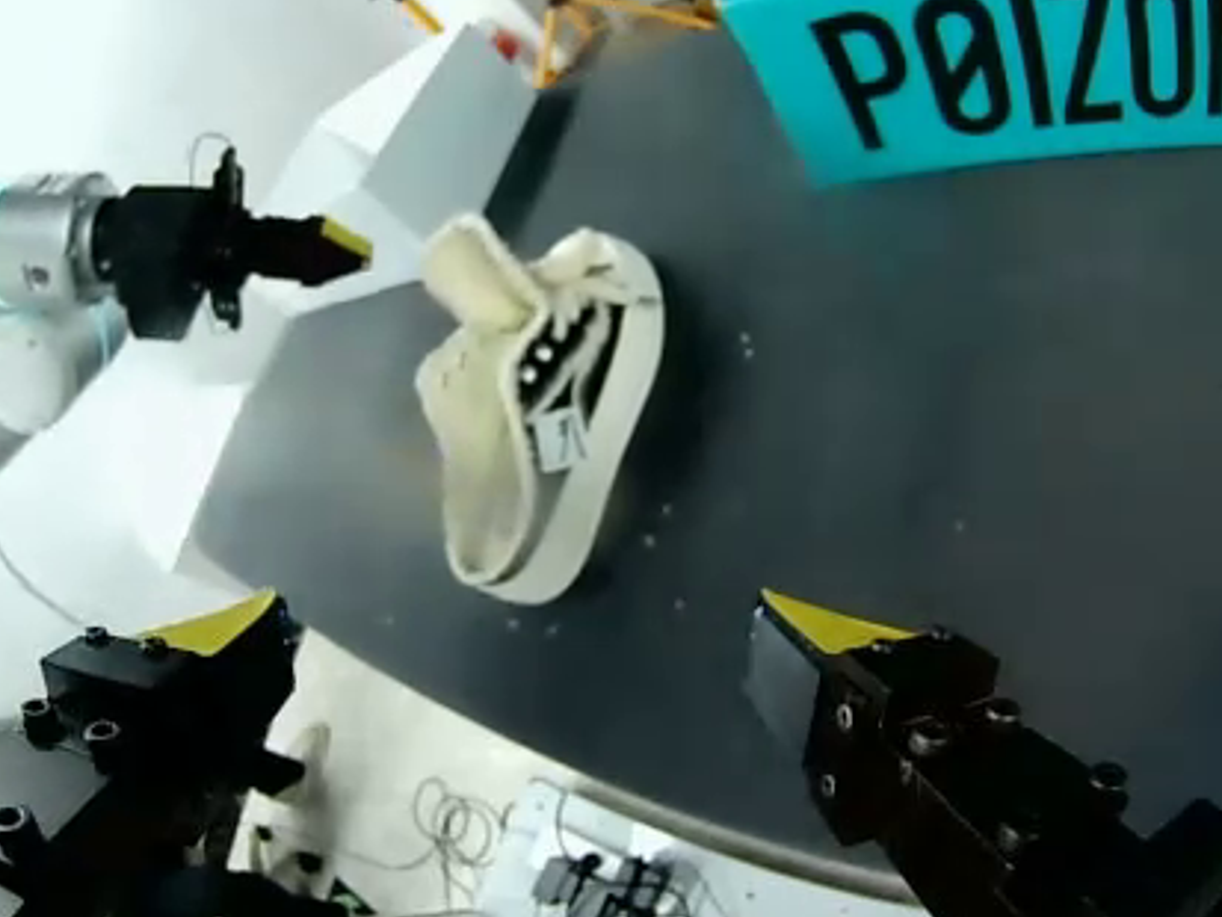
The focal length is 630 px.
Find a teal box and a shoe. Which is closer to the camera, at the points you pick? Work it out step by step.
Teal box: pixel (865, 57), depth ≈ 27.8 cm
Shoe: pixel (537, 388), depth ≈ 35.9 cm
Comparison: 27.8 < 35.9
Answer: teal box
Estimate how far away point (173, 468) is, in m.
1.411
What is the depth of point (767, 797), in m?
0.228
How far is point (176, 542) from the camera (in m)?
1.199
